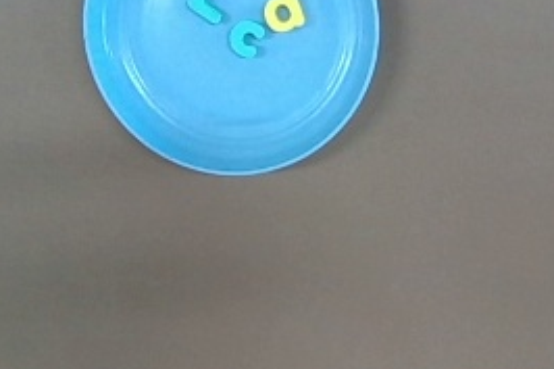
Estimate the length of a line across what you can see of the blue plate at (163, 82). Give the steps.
True size: about 19.7 cm
Edges: (84, 26), (380, 26)
Size in the image = 380 - 84 = 296 px
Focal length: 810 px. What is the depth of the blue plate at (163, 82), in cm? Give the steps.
Depth = focal length * true size / size in the image = 810 * 19.7 / 296 = 53.9 cm
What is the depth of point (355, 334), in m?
0.60
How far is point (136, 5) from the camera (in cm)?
55.0
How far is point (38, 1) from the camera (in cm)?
56.2
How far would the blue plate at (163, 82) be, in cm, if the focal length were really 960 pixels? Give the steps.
Depth = focal length * true size / size in the image = 960 * 19.7 / 296 = 63.9 cm
